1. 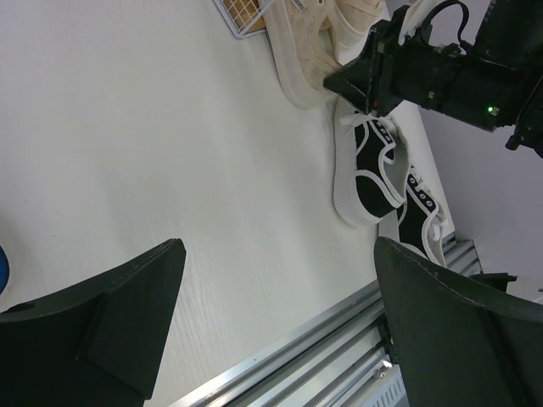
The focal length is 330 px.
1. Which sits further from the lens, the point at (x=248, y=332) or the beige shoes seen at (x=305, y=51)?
The beige shoes seen at (x=305, y=51)
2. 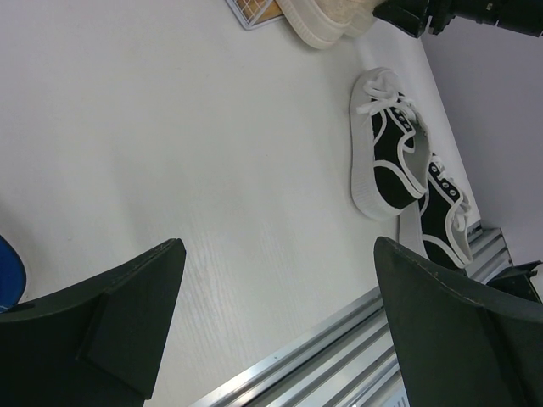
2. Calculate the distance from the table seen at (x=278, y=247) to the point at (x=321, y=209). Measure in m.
0.08 m
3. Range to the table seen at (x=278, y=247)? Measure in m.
0.37 m
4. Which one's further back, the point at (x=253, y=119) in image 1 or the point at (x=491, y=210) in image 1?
The point at (x=491, y=210) in image 1
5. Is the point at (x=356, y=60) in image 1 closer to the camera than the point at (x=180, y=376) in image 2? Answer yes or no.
No
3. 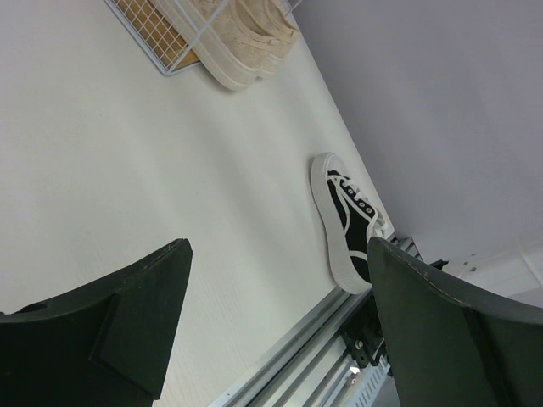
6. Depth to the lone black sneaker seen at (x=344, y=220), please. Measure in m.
0.52 m
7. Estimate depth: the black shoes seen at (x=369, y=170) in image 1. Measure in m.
0.44 m
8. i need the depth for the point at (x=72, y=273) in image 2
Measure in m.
0.25 m
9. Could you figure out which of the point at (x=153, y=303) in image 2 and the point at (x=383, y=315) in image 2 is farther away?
The point at (x=383, y=315) in image 2
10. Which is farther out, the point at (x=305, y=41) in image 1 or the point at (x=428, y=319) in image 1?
The point at (x=305, y=41) in image 1
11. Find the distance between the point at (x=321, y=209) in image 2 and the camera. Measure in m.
0.42 m
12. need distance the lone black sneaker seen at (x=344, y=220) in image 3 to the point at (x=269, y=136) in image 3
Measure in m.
0.18 m
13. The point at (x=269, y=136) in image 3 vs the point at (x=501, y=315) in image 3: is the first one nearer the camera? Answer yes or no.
No
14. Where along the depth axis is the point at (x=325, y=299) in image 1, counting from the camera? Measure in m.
0.43 m
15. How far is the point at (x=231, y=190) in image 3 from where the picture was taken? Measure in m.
0.44 m
